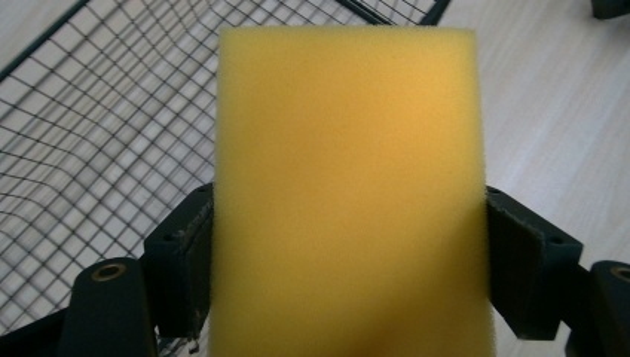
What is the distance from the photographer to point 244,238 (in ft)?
0.249

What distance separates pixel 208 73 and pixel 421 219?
20.9 centimetres

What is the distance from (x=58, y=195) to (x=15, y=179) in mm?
32

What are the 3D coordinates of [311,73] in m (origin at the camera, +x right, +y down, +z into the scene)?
(-0.001, -0.025, 0.077)

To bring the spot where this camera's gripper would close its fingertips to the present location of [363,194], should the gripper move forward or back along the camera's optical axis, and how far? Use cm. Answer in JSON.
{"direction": "back", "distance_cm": 3.7}

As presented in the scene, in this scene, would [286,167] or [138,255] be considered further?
[138,255]

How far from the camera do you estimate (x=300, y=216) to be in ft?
0.248

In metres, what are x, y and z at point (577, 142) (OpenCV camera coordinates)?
(0.188, -0.026, 0.229)

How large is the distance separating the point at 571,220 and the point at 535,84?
10.2 centimetres

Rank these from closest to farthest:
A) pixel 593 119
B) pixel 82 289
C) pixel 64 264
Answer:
pixel 82 289 < pixel 64 264 < pixel 593 119

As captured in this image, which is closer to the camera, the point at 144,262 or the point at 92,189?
the point at 144,262

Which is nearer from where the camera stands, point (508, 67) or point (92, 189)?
point (92, 189)

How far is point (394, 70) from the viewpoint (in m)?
0.078

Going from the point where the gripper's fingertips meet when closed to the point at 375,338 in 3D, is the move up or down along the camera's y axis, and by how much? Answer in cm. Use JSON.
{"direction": "down", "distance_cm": 2.9}

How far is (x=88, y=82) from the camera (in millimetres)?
233

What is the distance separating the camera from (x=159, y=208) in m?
0.217

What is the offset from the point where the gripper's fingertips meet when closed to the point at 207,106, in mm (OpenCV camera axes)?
(-87, -59, 117)

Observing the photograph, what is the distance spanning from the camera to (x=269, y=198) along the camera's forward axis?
76 millimetres

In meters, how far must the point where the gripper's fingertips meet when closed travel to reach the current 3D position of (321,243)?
0.040

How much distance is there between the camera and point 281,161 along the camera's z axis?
0.076 m

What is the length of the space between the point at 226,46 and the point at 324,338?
7.3 centimetres

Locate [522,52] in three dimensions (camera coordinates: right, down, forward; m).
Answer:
(0.157, -0.095, 0.242)

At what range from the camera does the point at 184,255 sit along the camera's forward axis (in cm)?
6.5

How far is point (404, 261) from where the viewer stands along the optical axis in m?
0.075

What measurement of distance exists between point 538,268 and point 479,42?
0.230 m

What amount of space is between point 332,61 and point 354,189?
31 millimetres

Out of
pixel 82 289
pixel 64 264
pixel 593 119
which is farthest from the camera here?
pixel 593 119
